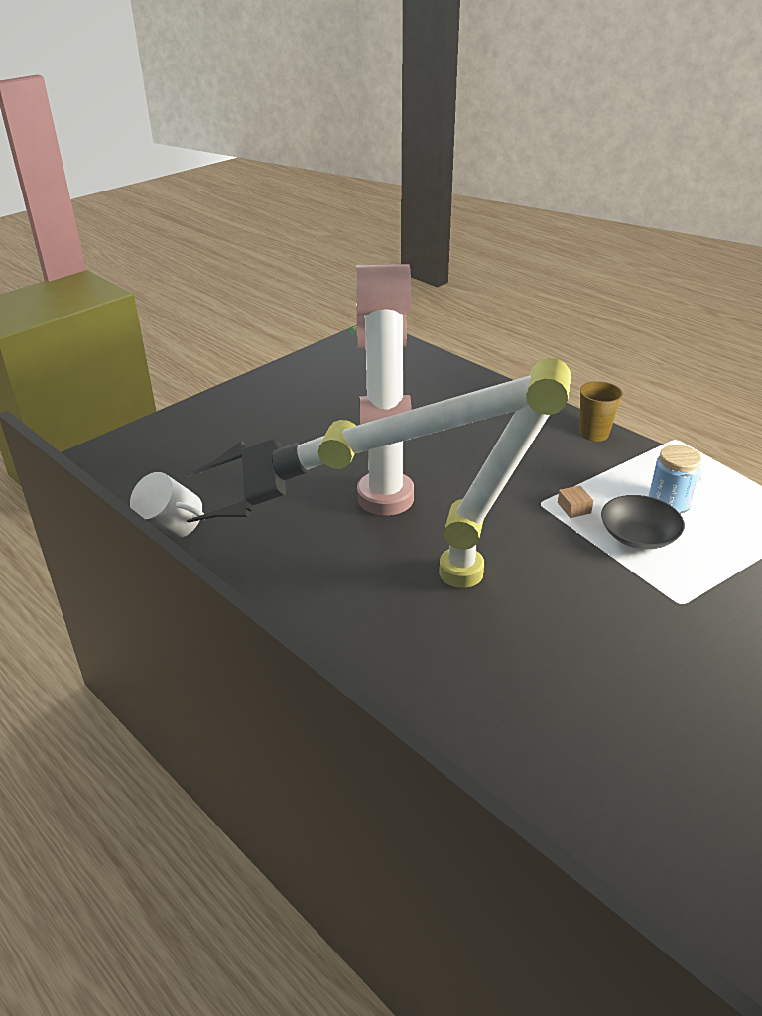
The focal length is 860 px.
What's the straight distance from the block at 574,501 over to the cup at 598,409?
Somewhere around 0.9 feet.
How far does the jar at 676,476 lie from the point of view of this shot?
Looks like 5.1 feet.
Which has the larger distance to the camera, the bowl at 642,521 or the point at 573,385?
the point at 573,385
Which of the two, the block at 574,501 or the point at 197,76, is further from the camera?
Probably the point at 197,76.
From the camera, how far is the point at 536,228?
Somewhere near 15.5 feet.
Tell me how far into the scene the cup at 598,409 sits, measured from the camera.
Approximately 5.8 feet.
How much is the distance from the bowl at 642,521 to the jar at 676,476?
Looks like 0.3 feet.
